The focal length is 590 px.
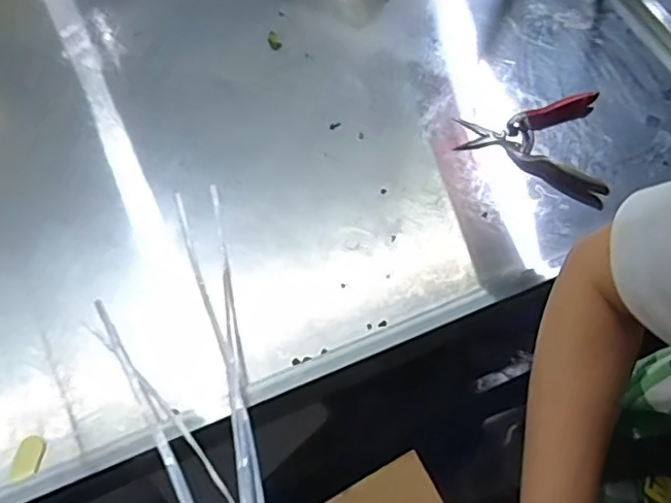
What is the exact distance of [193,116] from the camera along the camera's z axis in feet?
2.18

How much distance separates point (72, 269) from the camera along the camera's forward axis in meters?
0.59

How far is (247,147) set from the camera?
25.58 inches

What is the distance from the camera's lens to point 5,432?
50.9 cm

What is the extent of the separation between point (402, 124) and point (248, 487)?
1.372 ft

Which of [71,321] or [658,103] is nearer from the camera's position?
[71,321]

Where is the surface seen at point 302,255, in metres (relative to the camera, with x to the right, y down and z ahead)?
(-0.032, 0.004, 0.585)

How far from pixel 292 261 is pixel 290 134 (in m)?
0.16

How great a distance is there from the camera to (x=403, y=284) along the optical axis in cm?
56.8

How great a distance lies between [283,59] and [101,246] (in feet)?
1.00

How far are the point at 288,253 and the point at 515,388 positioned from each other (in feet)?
2.49

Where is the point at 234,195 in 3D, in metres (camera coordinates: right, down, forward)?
(-0.104, -0.058, 0.615)

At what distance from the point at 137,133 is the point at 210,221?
14.5 centimetres

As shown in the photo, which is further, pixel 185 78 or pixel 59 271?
pixel 185 78

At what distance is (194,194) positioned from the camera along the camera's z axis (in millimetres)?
616

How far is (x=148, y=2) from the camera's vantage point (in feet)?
2.46

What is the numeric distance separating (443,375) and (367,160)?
0.66m

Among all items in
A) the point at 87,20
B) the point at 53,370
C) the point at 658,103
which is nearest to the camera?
the point at 53,370

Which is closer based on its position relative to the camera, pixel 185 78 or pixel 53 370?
pixel 53 370

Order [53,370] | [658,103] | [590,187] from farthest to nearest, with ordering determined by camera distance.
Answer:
1. [658,103]
2. [590,187]
3. [53,370]

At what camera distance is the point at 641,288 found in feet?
0.96

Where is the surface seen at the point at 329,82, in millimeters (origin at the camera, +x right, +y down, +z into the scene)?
(-7, -200, 697)

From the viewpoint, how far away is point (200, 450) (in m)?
0.47
